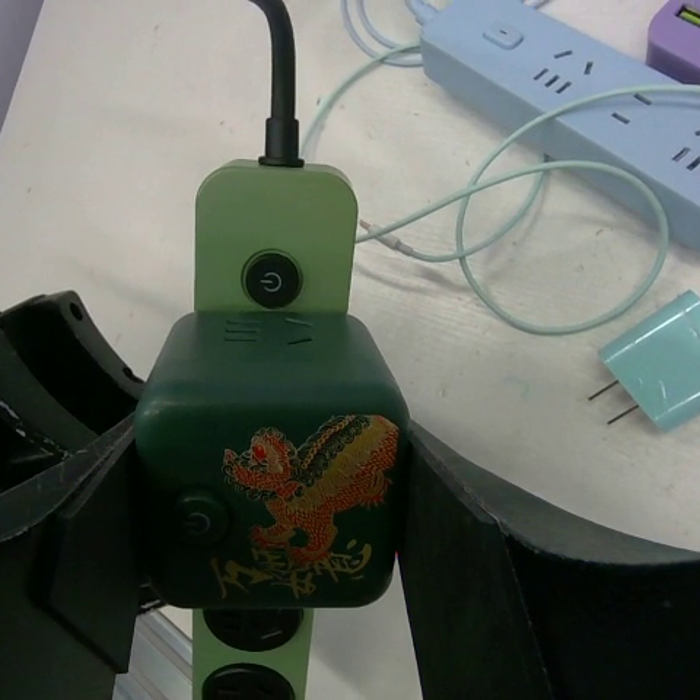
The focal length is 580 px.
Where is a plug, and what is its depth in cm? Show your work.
Pixel: (673, 360)
Edges: (636, 326), (696, 416)
Span in the image = √((696 - 636)² + (416 - 326)²) = 108 px
Physical span ≈ 4.1 cm
Depth = focal length · physical span / span in the image = 580 · 4.1 / 108 = 22.0 cm
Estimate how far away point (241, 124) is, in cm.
39.3
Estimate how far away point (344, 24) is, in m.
0.356
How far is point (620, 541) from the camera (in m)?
0.068
